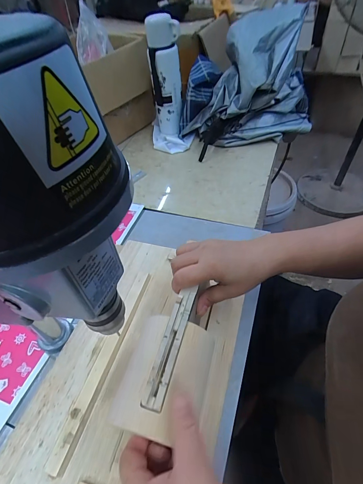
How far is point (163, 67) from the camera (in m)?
0.632
